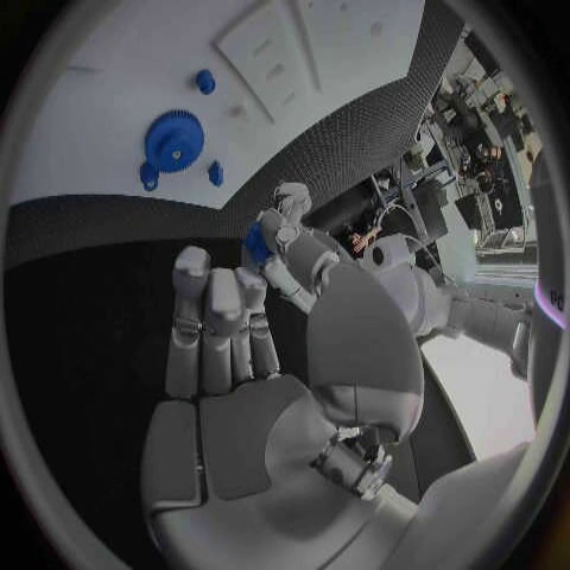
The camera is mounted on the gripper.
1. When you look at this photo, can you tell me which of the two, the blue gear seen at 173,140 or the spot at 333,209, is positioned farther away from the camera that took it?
Seen from the camera, of the blue gear seen at 173,140 and the spot at 333,209 the further one is the spot at 333,209.
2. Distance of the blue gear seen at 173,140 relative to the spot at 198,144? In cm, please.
Measured in 3D, the distance from the spot at 198,144 to the blue gear seen at 173,140 is 2.9 cm.
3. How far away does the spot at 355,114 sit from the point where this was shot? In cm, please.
Looking through the camera, the spot at 355,114 is about 19.5 cm away.
